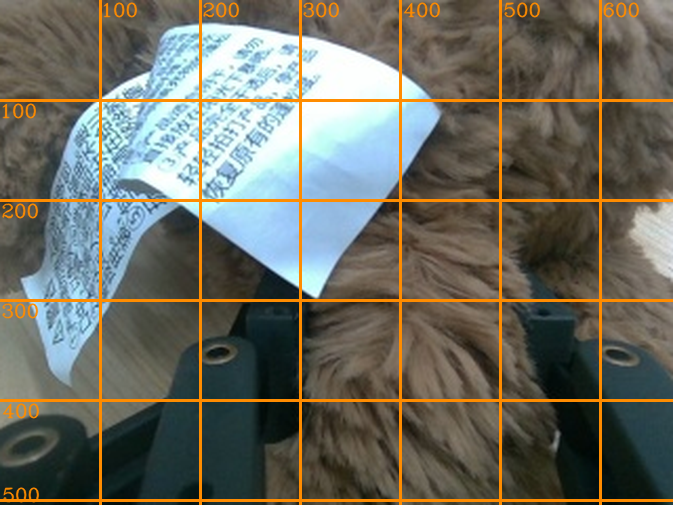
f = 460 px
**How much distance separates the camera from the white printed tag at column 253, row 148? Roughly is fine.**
It's about 8 centimeters away.

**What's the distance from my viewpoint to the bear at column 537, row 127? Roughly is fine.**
Around 8 centimeters.

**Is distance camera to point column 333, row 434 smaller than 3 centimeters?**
no

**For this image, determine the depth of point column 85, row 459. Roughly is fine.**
6 centimeters from the camera.

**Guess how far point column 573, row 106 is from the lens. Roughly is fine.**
The camera is 8 centimeters from point column 573, row 106.

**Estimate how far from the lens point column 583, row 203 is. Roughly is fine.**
It's 9 centimeters away.

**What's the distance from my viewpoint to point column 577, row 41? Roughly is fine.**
7 centimeters or so.

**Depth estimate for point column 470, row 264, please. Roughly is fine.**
It's 8 centimeters away.

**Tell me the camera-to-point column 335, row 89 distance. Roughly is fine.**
Somewhere near 8 centimeters.

